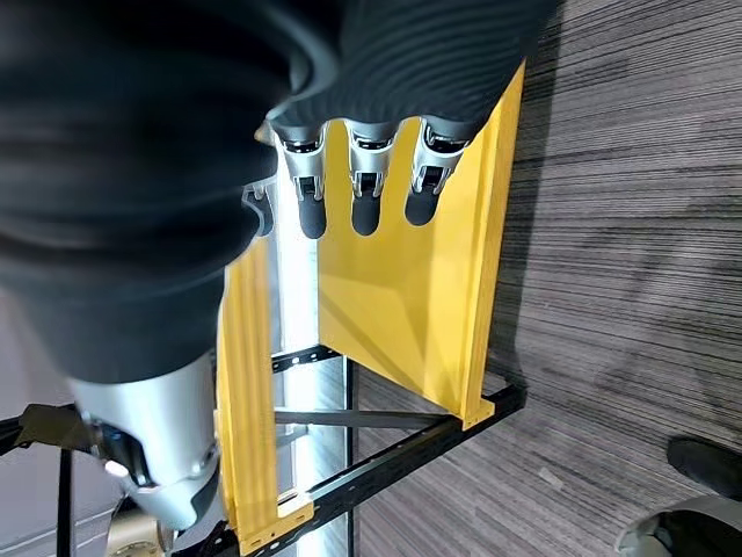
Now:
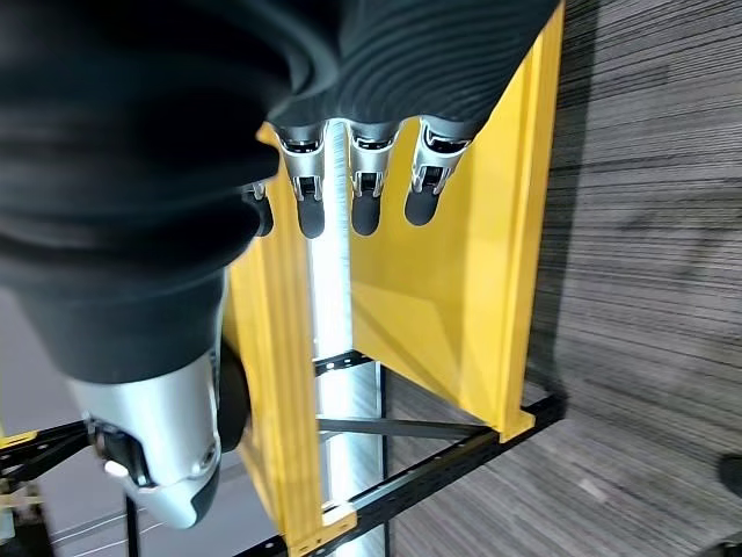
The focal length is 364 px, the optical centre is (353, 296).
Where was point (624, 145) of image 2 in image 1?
[584, 137]
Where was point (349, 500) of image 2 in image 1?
[308, 490]
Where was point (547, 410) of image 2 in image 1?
[507, 399]
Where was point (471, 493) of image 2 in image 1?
[433, 488]
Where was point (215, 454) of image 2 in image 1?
on the gripper
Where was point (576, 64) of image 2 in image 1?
[543, 57]
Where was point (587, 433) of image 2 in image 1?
[545, 421]
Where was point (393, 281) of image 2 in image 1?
[359, 270]
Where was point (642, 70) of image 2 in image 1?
[604, 63]
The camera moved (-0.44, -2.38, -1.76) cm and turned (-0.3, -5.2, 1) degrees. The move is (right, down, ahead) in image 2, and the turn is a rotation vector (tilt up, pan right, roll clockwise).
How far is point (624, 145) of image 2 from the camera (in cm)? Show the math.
In image 1: (584, 137)
Lens distortion: small
Corrected for the turn = (584, 137) rotated by (0.3, 5.2, -1) degrees = (631, 120)
Shift in y = 120 - 145 = -25 px
Pixels from centre = 120 - 296 = -176 px
Depth = (focal length * move down - pixels from centre * move ahead) / shift = (364 * (-2.38) - (-176) * (-1.76)) / (-25) = (-866.32 - 309.76) / (-25) = -1176.08 / (-25) = 47.0 cm
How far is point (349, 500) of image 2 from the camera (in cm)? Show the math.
In image 1: (308, 490)
Lens distortion: small
Corrected for the turn = (308, 490) rotated by (0.3, 5.2, -1) degrees = (345, 487)
Shift in y = 487 - 500 = -13 px
Pixels from centre = 487 - 296 = 191 px
Depth = (focal length * move down - pixels from centre * move ahead) / shift = (364 * (-2.38) - 191 * (-1.76)) / (-13) = (-866.32 - (-336.16)) / (-13) = -530.16 / (-13) = 40.8 cm
